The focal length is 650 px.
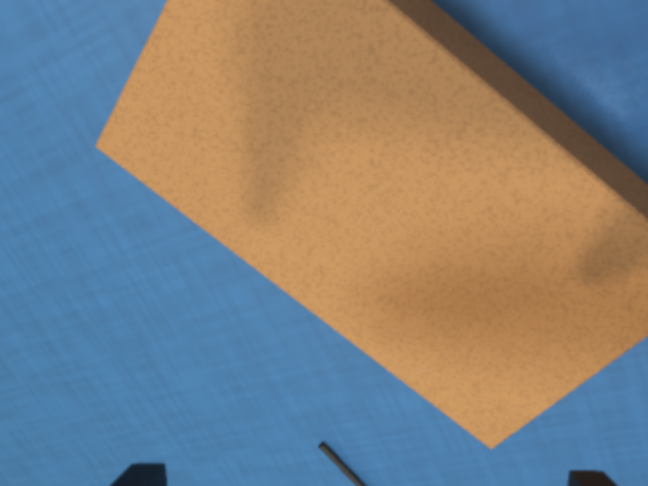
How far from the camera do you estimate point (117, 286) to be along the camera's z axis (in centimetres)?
27.6

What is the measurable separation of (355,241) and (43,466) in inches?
9.91

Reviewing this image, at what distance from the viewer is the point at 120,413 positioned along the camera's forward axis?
1.026ft

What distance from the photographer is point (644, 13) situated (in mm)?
174

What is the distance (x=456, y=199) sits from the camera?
6.94 inches

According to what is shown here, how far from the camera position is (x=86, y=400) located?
315mm

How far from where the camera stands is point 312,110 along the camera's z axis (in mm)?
177

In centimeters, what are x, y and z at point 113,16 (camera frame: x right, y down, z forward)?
(-6.9, -7.4, 22.2)

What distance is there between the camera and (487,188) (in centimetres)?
17.2

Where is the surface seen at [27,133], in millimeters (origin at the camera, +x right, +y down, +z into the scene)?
(-111, -41, 254)

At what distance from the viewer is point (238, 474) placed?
308mm

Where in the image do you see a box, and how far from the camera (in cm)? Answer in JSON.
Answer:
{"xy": [403, 187], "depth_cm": 17.9}
